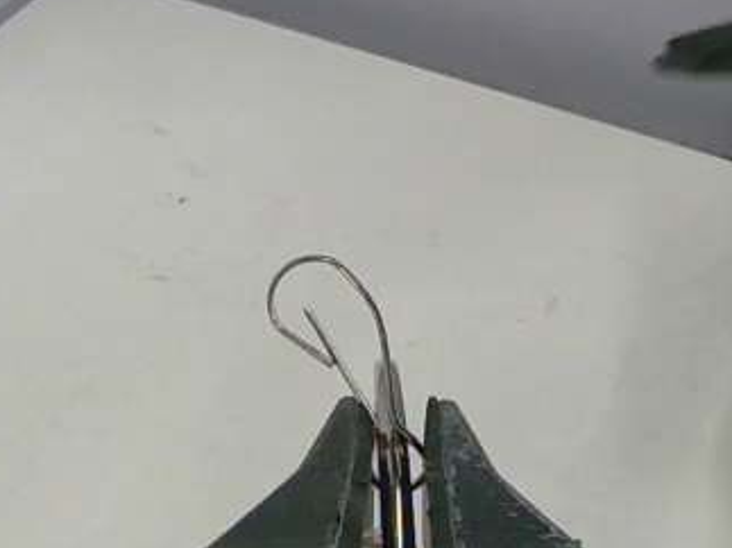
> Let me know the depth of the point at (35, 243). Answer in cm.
roughly 62.3 cm
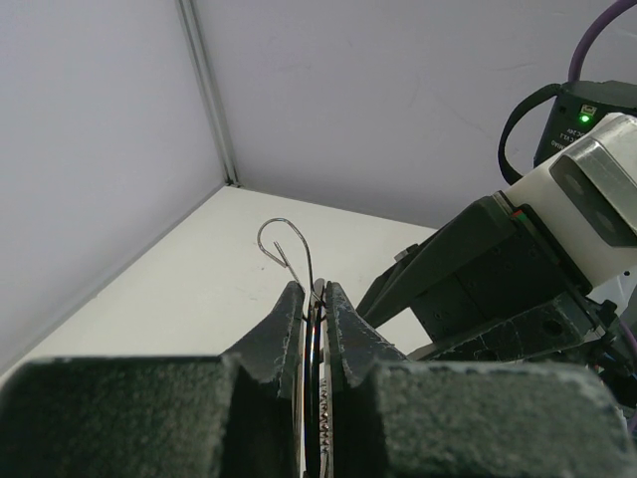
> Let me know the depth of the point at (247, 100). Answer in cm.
roughly 85.4 cm
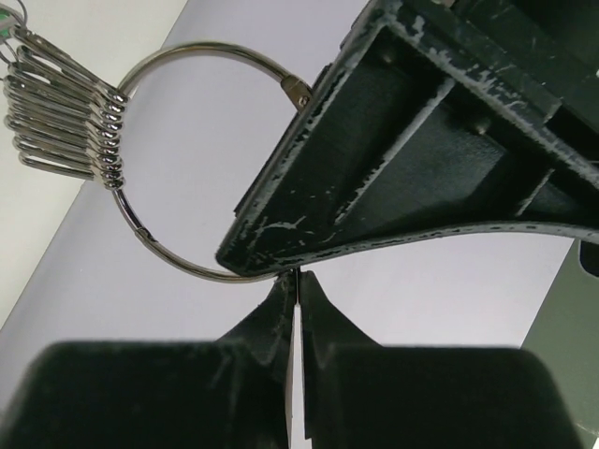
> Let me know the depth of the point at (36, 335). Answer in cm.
roughly 68.9 cm
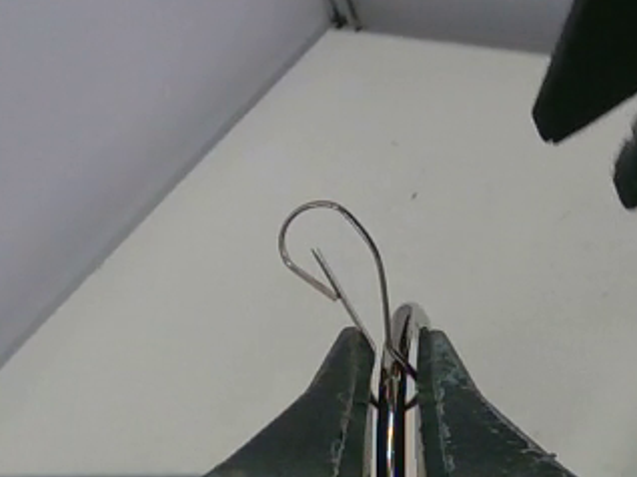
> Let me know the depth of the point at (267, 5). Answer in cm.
roughly 92.3 cm
